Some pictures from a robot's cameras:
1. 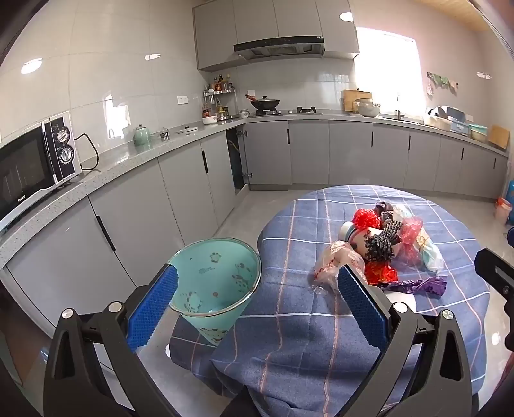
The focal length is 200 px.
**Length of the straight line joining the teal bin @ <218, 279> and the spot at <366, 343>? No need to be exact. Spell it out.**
four hundred eleven millimetres

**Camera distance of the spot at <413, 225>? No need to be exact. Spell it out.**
two hundred fifty-three millimetres

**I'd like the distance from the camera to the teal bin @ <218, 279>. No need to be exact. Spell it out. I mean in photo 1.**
five hundred fifteen millimetres

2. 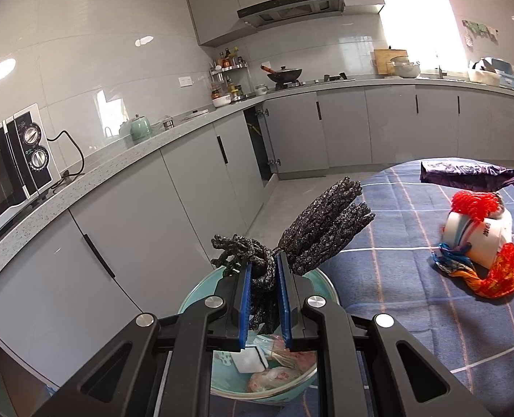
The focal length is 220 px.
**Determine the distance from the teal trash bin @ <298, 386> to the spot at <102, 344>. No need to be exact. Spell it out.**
five hundred eighty-eight millimetres

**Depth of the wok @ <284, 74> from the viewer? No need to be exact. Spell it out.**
one thousand six hundred forty millimetres

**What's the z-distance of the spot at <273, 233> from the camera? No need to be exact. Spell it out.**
one thousand three hundred eighty-two millimetres

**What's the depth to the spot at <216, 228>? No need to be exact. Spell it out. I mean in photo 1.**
one thousand four hundred thirty-three millimetres

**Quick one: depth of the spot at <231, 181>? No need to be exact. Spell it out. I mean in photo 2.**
one thousand one hundred eighty millimetres

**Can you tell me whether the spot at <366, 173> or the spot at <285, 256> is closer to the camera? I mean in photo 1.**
the spot at <285, 256>

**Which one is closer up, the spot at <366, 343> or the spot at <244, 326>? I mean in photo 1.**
the spot at <366, 343>

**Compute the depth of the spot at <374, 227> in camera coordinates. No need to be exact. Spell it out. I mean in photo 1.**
three hundred three millimetres

